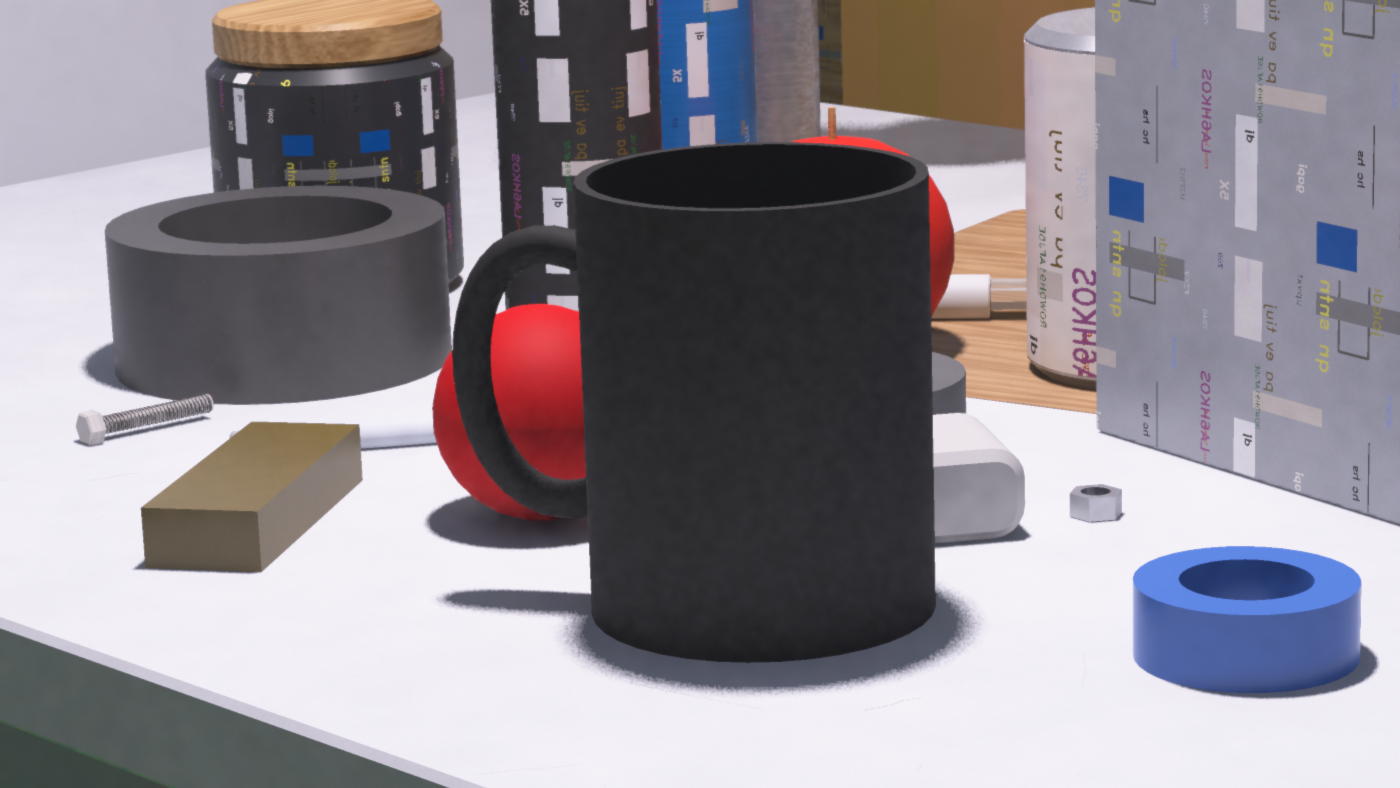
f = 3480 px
- Would you say the block at x=252, y=497 lies more than 150 cm from where the camera is? (yes/no)
- No.
- Compared with the nut at x=1095, y=503, is point x=708, y=250 closer to the camera? (yes/no)
- Yes.
- What's the depth to the bolt at x=140, y=417?
- The range from the camera to the bolt at x=140, y=417 is 106.1 cm.
- I need to know: is point x=1379, y=309 over 200 cm from the camera? (yes/no)
- No.
